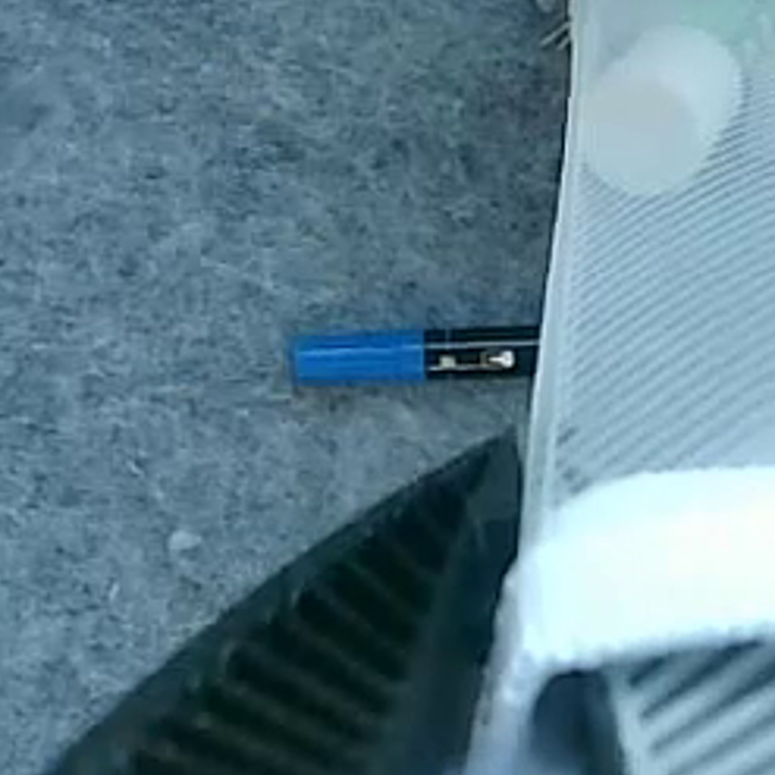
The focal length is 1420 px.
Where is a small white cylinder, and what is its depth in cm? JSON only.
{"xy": [660, 111], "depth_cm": 26.0}
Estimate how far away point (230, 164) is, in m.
0.269
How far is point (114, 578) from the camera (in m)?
0.268
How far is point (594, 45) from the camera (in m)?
0.265
